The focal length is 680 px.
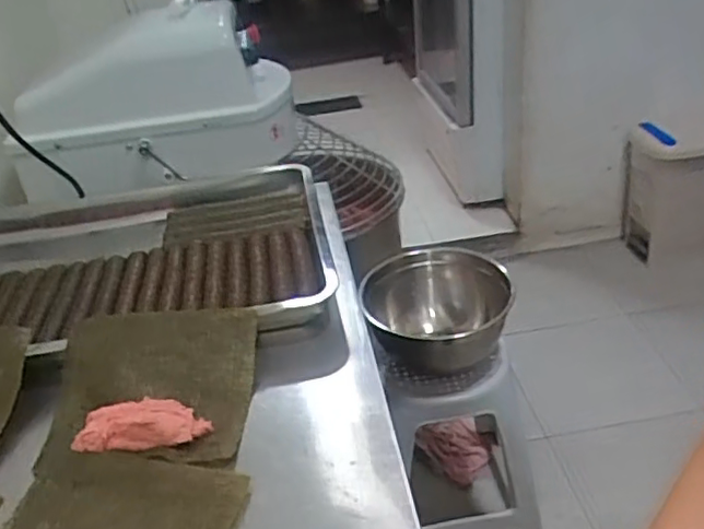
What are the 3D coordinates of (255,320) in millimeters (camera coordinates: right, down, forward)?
(-106, 62, 749)

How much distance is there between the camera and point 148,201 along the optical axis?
1.08 metres

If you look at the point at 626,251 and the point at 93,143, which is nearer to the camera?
the point at 93,143

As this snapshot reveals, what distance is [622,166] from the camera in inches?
82.73

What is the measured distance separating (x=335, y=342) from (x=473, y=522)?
0.76 metres

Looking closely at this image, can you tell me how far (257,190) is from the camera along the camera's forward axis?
3.432 feet

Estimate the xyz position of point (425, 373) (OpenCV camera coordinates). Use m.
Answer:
(0.132, 0.195, 1.227)

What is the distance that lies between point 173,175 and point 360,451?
0.80 m

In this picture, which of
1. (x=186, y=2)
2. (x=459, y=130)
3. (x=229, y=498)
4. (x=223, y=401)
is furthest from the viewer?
(x=459, y=130)

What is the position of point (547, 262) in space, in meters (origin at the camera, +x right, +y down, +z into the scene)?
(0.625, -0.005, 2.192)

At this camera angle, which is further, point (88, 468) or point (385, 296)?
point (385, 296)

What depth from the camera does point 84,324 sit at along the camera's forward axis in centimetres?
77.1

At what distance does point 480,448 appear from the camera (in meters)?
1.62

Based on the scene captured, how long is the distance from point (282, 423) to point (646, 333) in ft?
5.23

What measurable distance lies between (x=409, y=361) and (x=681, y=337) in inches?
46.58

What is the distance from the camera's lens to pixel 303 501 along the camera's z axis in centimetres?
58.1

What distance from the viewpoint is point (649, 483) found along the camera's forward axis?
1.54m

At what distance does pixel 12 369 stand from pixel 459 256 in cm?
80.6

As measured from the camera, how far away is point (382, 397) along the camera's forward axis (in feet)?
2.25

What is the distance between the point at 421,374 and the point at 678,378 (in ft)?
3.64

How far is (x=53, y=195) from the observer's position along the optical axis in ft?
3.94

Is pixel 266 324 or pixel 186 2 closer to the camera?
pixel 266 324

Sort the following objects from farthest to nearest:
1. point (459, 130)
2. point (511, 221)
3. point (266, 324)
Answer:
point (511, 221) → point (459, 130) → point (266, 324)
